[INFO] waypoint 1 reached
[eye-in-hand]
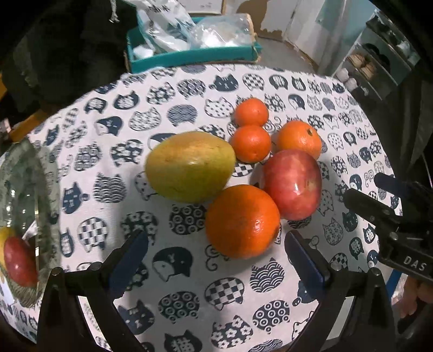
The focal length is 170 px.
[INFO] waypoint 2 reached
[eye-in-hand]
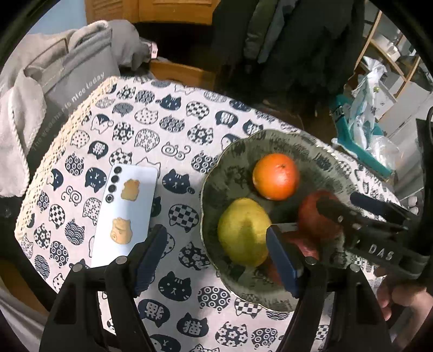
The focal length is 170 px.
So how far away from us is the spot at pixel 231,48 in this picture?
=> Looks like 36.9 centimeters.
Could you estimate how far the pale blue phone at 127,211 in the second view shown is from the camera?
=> About 19.2 centimeters.
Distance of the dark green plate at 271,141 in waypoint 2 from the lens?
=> 26.3 centimeters, roughly.
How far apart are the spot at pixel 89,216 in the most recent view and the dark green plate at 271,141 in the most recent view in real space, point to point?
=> Estimated: 30.7 centimeters.
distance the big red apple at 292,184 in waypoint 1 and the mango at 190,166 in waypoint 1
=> ~8.9 centimeters
